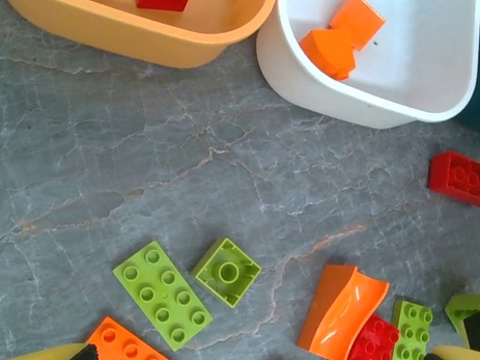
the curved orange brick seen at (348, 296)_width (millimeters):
39
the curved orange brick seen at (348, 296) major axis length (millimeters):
64
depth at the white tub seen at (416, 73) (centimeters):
35
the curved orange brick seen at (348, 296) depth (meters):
0.28
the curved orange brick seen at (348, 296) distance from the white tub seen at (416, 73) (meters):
0.20
